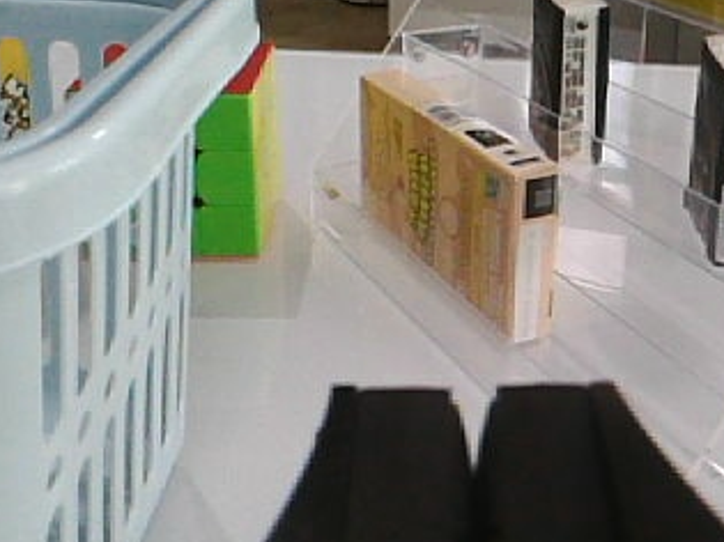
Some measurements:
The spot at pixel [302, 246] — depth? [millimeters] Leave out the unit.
604
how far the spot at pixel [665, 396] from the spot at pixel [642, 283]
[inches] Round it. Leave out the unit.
4
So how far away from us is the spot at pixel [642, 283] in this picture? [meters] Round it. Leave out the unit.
0.56
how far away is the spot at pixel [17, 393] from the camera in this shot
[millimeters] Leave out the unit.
260
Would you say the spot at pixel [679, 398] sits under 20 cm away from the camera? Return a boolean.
False
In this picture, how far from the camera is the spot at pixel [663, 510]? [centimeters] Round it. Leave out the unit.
9
